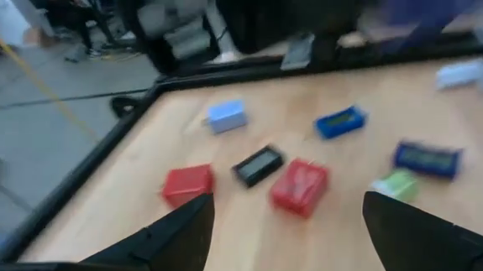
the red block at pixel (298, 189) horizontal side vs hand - right
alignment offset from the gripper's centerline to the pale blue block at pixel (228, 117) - 7 cm to the left / 4 cm down
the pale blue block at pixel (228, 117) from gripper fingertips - 34 cm
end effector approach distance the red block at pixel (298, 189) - 16 cm
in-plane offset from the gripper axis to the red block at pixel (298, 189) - 3 cm to the right / 8 cm down
